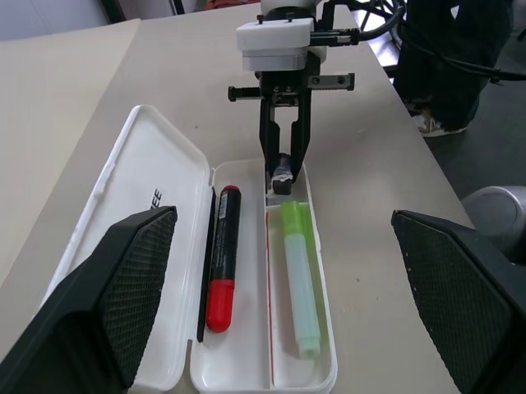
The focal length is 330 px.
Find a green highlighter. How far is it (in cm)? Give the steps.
Position in the image: (294, 217)
Opposite edges: (293, 201), (309, 358)
Span in pixels = √((309 − 293)² + (358 − 201)²) = 158 px
Physical span ≈ 11.7 cm
Distance = focal length × physical span ÷ span in pixels = 330 × 11.7 ÷ 158 = 24.4 cm
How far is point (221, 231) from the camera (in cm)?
25.4
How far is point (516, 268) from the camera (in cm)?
6.3
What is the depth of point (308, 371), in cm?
19.1
